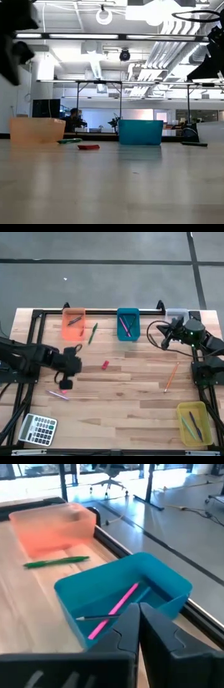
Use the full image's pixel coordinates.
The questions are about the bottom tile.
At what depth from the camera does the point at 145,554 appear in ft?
1.219

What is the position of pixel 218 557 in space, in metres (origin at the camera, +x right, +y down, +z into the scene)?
(1.157, -0.206, 2.121)

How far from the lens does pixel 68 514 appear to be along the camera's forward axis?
58.6 cm

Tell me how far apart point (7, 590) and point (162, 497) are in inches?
145.92

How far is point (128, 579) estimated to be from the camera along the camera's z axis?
39.0 centimetres

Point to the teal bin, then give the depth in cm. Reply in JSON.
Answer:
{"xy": [96, 591], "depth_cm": 36.6}

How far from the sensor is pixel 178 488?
4.045 m

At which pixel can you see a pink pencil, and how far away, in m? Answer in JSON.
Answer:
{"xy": [116, 608], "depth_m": 0.350}

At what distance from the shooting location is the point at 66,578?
31.5cm

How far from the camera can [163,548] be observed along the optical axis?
223.3 cm

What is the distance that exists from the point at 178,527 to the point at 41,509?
243.4 centimetres

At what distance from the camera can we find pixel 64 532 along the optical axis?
480mm

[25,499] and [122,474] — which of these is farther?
[122,474]

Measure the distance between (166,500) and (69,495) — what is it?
65.93 inches

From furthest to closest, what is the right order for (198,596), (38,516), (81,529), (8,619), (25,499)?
(198,596) > (25,499) > (38,516) > (81,529) > (8,619)

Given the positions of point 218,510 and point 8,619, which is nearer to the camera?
point 8,619

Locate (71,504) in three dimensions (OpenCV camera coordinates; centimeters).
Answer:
(-11.6, -20.7, 59.0)

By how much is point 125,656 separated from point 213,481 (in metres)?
5.329

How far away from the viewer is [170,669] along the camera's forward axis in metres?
0.057
